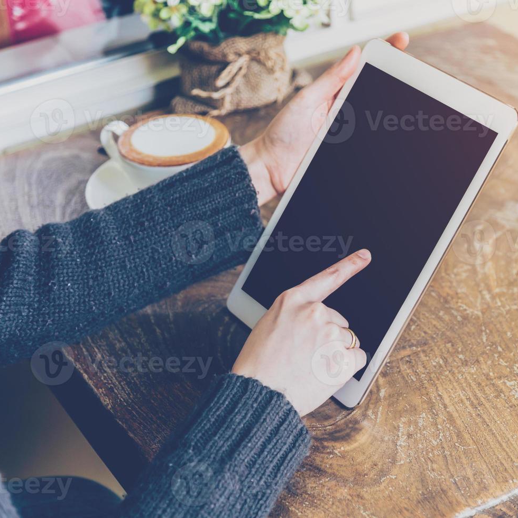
What's the distance from my viewpoint to the point at (60, 193)? The depth is 31.7 in.
How do the jute twine bow and the tablet seen at (379, 198) compare, which is closer to the camera? The tablet is closest.
The tablet seen at (379, 198) and the jute twine bow seen at (239, 74): distance? The distance is about 10.6 in.
Need depth of the white coffee cup from the camera. Depth: 30.3 in.
In terms of depth, which comes first from the camera: the burlap sack planter or the point at (402, 392)? The point at (402, 392) is nearer the lens.
Less than 20 in from the camera: is that where the point at (73, 179) is? (Y/N) N.
